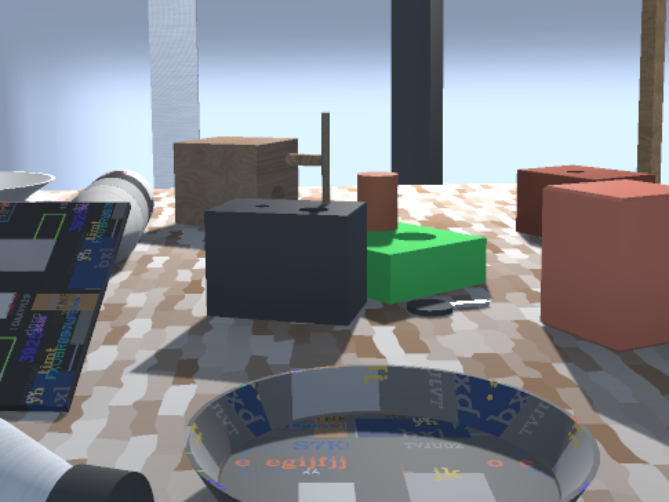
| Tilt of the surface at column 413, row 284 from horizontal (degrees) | 90° |
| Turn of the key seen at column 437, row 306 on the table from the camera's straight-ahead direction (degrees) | 72° |
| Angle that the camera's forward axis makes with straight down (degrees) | 78° |
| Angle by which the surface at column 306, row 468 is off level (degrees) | 0° |
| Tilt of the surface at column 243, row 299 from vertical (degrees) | 0° |
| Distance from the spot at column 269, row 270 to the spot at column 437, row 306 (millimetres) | 88 millimeters |
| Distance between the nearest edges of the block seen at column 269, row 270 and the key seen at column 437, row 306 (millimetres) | 22 millimeters |
